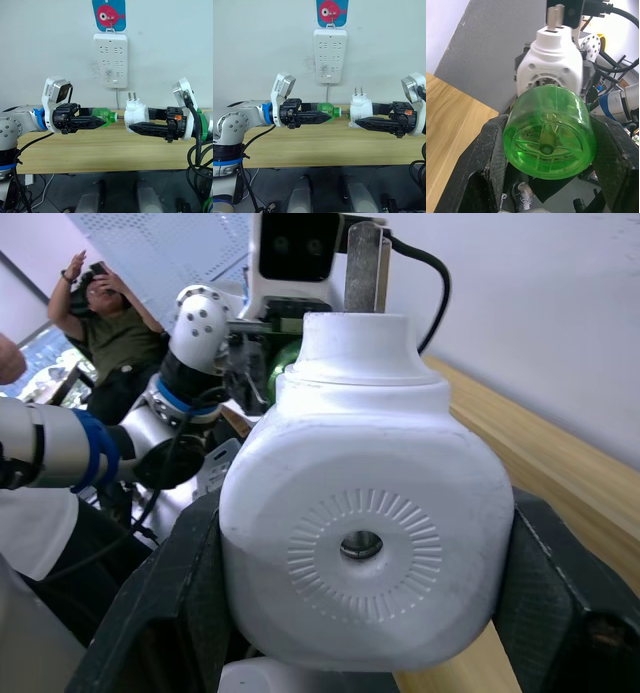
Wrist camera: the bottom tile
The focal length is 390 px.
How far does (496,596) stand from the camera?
78 millimetres

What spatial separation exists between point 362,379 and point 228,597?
0.05 m

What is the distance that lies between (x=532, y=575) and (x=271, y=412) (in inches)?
2.28

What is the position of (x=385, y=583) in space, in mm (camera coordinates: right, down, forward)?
(13, 26, 77)

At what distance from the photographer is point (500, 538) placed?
73mm

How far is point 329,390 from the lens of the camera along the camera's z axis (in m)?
0.07

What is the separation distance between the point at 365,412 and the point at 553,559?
40mm

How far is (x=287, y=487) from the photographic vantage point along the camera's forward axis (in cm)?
7.0

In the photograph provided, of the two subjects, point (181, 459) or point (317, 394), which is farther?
point (181, 459)

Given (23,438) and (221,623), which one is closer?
(221,623)

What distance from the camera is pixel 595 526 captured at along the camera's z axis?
367 mm

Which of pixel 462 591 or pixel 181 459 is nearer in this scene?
pixel 462 591

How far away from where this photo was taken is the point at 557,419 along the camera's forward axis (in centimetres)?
52.2

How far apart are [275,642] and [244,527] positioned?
2.6 cm

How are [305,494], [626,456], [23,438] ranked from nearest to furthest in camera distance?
[305,494] → [23,438] → [626,456]

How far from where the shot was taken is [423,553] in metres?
0.07

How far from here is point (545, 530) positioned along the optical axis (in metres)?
0.07

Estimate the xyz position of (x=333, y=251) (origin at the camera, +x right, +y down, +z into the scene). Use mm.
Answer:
(8, -103, 199)

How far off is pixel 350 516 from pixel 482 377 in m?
0.62

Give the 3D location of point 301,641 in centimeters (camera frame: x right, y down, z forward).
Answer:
(-0.3, 3.9, 7.9)

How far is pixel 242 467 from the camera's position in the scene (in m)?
0.07

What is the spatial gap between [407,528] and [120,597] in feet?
0.17

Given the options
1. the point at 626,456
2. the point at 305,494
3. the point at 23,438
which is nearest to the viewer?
the point at 305,494
